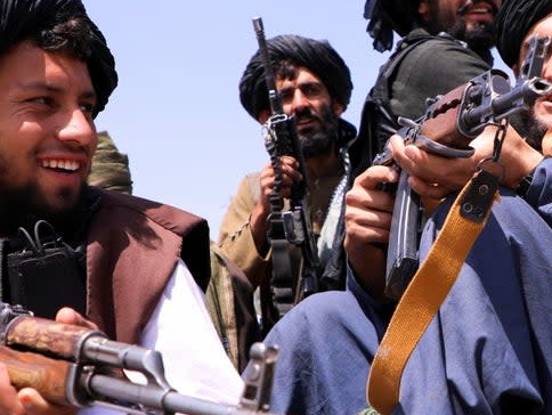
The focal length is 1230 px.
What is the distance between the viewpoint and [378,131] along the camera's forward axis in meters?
4.13

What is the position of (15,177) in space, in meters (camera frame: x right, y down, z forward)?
(-0.59, -0.07, 2.78)

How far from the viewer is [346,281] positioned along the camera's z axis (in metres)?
3.43

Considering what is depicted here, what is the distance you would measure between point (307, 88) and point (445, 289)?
4.70 meters

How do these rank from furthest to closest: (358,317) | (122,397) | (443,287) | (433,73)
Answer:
(433,73) > (358,317) > (443,287) > (122,397)

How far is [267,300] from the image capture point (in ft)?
21.7

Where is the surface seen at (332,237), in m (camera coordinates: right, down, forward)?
(0.25, 0.14, 5.56)

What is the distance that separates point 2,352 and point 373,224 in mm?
1225

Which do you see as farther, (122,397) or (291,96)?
(291,96)

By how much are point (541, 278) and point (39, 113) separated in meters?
1.17

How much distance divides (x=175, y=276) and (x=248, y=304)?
10.9 ft

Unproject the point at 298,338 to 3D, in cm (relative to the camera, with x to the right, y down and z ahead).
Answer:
(6, 33, 317)

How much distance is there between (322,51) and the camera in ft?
23.6

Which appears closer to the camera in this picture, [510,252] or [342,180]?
[510,252]

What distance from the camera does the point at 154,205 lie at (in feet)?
9.35

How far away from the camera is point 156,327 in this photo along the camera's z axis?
2606 millimetres

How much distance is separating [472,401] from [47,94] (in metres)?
1.17

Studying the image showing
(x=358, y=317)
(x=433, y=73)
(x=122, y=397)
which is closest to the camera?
(x=122, y=397)

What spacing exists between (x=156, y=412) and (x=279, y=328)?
1.39 metres

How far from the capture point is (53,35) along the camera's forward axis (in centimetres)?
283

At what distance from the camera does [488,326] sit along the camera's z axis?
2.50 m

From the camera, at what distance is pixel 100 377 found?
1.96m

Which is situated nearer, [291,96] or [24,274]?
[24,274]
